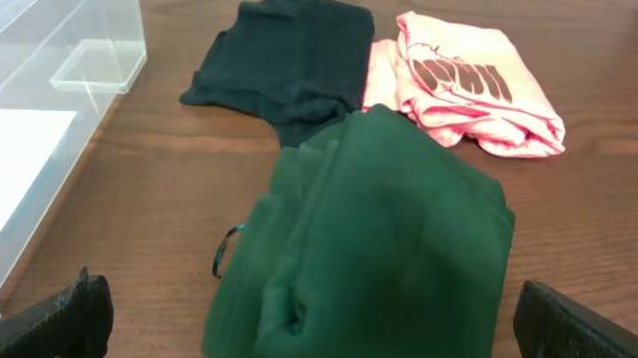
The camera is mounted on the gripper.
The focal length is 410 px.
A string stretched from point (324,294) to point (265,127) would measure 0.198 meters.
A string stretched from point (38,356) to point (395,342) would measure 0.139 meters.
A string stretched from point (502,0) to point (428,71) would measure 0.297 meters.
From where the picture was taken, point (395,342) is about 0.178 meters away.
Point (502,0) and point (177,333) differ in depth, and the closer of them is point (177,333).
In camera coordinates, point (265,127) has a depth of 0.339 meters.
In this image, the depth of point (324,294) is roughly 0.168 meters.
